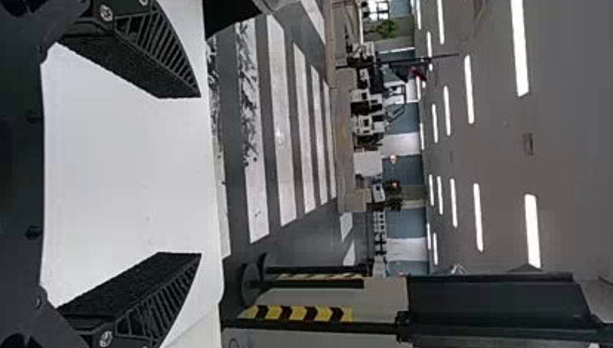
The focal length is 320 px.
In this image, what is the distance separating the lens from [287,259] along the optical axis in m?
3.45

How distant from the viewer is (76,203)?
1.325 ft

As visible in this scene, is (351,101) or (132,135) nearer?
(132,135)

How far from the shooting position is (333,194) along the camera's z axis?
6.28 metres

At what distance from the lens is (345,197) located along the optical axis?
6.83 meters

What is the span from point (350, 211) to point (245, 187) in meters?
4.46

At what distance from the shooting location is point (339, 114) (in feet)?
23.88

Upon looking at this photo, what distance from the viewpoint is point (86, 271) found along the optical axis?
410 millimetres

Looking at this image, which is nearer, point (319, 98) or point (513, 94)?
point (513, 94)

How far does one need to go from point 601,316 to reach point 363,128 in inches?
302.83

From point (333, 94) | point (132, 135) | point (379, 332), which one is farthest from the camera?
point (333, 94)

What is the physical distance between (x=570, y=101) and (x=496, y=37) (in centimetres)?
215.3

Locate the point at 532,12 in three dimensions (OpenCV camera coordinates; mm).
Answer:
(2411, -1725, 3348)

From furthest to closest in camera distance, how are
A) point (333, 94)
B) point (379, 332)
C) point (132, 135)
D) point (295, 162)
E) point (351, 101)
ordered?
1. point (351, 101)
2. point (333, 94)
3. point (295, 162)
4. point (379, 332)
5. point (132, 135)

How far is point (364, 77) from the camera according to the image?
898.7 centimetres

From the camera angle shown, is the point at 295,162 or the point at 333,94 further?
the point at 333,94

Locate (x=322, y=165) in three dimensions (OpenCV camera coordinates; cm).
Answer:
(26.1, -14.8, 534.7)

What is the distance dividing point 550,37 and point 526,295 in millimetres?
2836

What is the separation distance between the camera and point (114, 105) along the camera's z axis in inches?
18.48

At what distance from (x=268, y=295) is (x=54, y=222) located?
2.39 meters

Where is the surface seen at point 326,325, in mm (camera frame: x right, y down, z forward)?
(94, 708, 1502)

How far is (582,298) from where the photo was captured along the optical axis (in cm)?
131.0

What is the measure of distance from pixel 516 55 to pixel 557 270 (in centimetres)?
244.3
